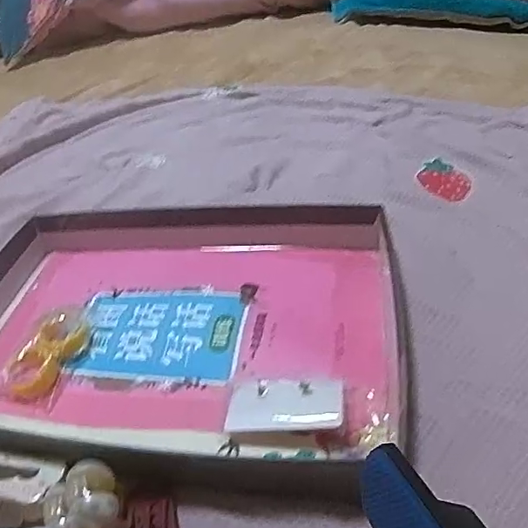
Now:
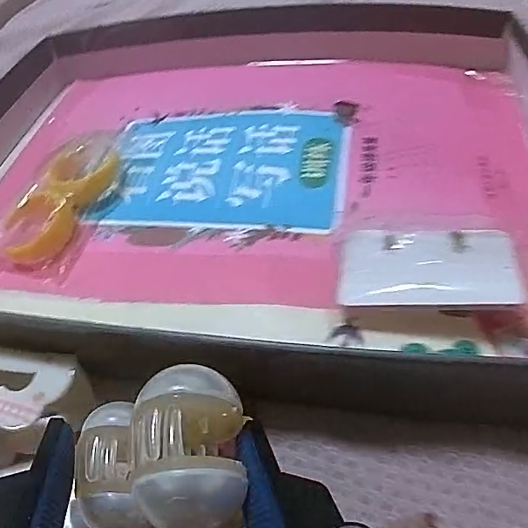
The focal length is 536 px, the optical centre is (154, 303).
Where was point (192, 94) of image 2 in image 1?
[141, 274]
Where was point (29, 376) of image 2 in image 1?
[34, 471]
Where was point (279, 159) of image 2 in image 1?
[197, 331]
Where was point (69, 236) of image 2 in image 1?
[54, 380]
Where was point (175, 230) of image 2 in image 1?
[125, 380]
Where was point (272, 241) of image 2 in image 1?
[188, 389]
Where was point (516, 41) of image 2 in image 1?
[382, 229]
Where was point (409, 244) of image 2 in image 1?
[274, 392]
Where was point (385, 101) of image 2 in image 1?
[278, 282]
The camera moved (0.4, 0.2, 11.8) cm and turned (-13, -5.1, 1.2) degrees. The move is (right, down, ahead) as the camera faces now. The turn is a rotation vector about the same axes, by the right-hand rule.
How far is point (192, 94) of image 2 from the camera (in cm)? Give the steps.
Same point in image 1: (141, 274)
Lens distortion: too large to triangulate
Depth ≈ 29.8 cm
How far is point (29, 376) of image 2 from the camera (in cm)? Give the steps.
Same point in image 1: (34, 471)
Lens distortion: too large to triangulate
Depth ≈ 17.8 cm
